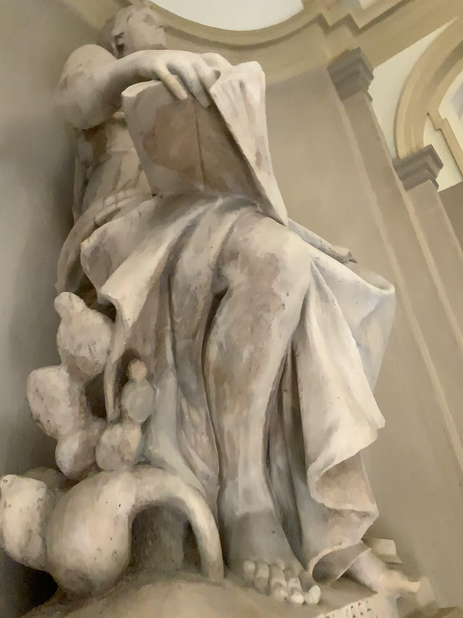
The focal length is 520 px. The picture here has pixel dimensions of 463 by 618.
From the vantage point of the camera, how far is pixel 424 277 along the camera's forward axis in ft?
11.1

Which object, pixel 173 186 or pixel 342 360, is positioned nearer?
pixel 342 360

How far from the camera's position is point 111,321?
1.47 meters

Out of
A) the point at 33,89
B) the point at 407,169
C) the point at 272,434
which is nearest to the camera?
the point at 272,434

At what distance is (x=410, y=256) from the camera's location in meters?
3.49

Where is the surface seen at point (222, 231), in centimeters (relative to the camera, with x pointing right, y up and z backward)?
(-3, 22, -148)

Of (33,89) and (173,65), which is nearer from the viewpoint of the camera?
(173,65)

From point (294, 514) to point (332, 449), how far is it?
404 mm

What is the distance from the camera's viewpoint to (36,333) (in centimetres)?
217

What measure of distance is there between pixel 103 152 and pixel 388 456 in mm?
2203

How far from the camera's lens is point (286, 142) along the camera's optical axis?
3.96 meters

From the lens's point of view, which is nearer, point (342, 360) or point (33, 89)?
point (342, 360)

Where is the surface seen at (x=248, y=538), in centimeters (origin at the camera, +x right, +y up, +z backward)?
(5, -68, -151)

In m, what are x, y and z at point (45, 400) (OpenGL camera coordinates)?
(-0.54, -0.27, -1.50)

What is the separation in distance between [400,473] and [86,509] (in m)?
2.05

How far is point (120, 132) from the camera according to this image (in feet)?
7.33

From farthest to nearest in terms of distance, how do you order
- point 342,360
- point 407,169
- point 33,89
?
point 407,169
point 33,89
point 342,360

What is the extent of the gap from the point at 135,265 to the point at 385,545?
50.1 inches

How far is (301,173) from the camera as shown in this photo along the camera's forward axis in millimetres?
3836

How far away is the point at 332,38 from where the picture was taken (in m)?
4.30

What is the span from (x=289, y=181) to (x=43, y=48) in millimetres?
1840

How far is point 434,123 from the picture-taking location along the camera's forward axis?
4.01 meters

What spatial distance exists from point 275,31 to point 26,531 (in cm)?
414
